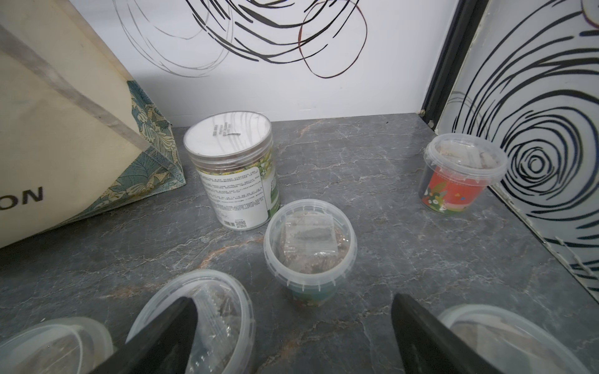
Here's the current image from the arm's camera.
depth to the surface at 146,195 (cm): 28.7
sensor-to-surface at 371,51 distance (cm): 38.5
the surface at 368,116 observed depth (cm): 42.1
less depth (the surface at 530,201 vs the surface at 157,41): surface at 530,201
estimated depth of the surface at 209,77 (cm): 42.1
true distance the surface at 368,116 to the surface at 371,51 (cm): 10.7
